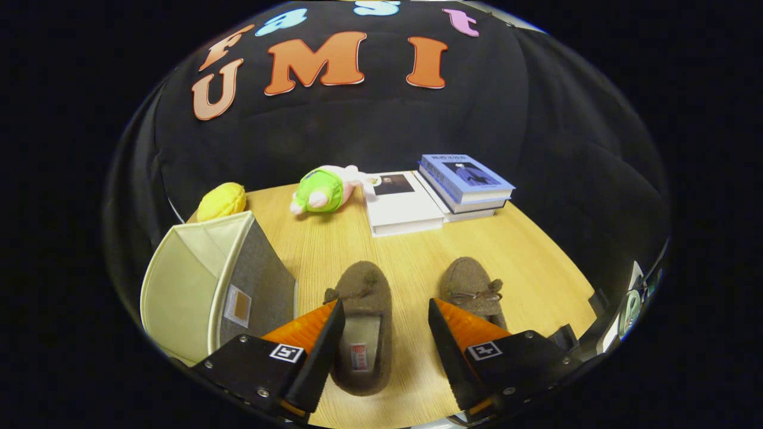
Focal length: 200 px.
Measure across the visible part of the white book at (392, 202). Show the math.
Actual size ≈ 15.9 cm
Opposite edges: (366, 206), (431, 197)
Size in the image = √((431 − 366)² + (206 − 197)²) = 66 px
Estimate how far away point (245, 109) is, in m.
0.448
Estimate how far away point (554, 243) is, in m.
0.363
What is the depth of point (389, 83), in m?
0.524
